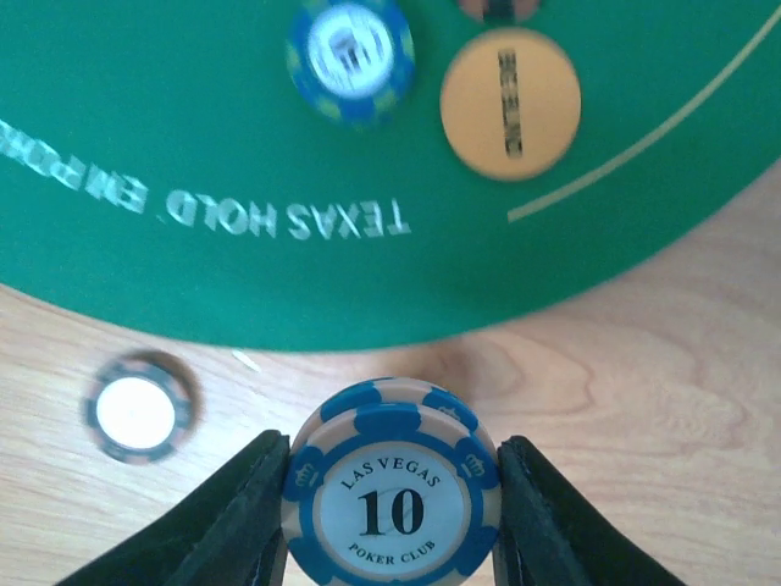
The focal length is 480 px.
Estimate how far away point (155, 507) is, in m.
0.18
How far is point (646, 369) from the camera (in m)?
0.18
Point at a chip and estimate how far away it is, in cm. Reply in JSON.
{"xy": [392, 491], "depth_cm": 8.2}
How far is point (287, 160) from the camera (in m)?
0.17
